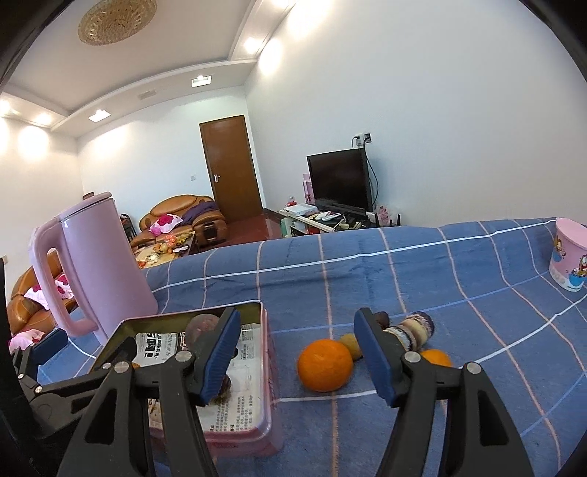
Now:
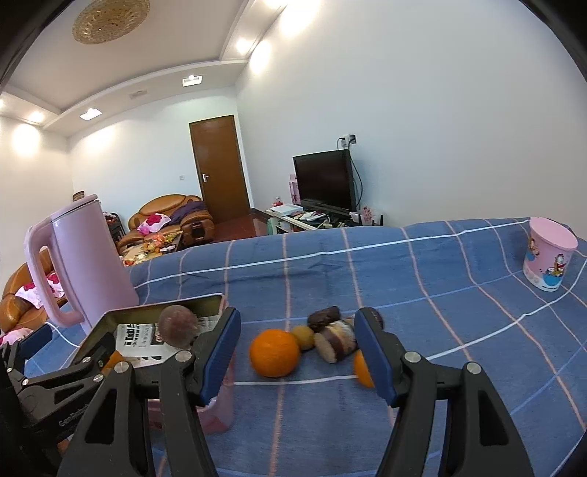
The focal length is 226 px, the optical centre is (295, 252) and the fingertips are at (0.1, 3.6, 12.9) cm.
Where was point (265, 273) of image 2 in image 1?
[302, 277]
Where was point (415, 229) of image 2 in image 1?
[451, 230]
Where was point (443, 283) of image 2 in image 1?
[480, 285]
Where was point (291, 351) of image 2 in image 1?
[347, 363]
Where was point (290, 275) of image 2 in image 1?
[328, 278]
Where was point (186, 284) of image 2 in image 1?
[211, 289]
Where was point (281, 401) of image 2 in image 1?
[337, 418]
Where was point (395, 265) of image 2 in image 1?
[435, 267]
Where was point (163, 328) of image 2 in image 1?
[192, 340]
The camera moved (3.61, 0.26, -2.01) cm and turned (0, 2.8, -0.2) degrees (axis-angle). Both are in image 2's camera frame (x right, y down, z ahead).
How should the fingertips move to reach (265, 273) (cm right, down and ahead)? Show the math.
In image 1: (302, 277)
Lens distortion: small
Without the rotation = (302, 277) rotated by (0, -2.8, 0.2) degrees = (291, 277)
Shift in x = 291 - 265 = 26 px
Pixels from centre = 291 - 295 = -4 px
Depth = (focal length * move right - pixels from centre * move ahead) / shift = (226 * 3.61 - (-4) * (-2.01)) / 26 = (815.86 - 8.04) / 26 = 807.82 / 26 = 31.1 cm
Right of the camera = (x - centre x) * depth / focal length = (265 - 295) * 31.1 / 226 = -4.1 cm
Down from the camera = (y - centre y) * depth / focal length = (273 - 252) * 31.1 / 226 = 2.9 cm
Offset = (right, down, depth) - fingertips = (-4.1, 2.9, 31.1) - (0.1, 3.6, 12.9) = (-4.2, -0.7, 18.2) cm
Is that point where the fingertips would close? no
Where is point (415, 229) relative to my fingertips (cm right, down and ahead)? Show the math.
In image 1: (451, 230)
Lens distortion: too large to triangulate
Estimated depth ≈ 30.6 cm
Right of the camera ≈ 18.1 cm
Down from the camera ≈ -3.5 cm
Offset = (right, down, depth) - fingertips = (18.1, -3.5, 30.6) - (0.1, 3.6, 12.9) = (18.0, -7.1, 17.7) cm
Is that point where the fingertips would close? no
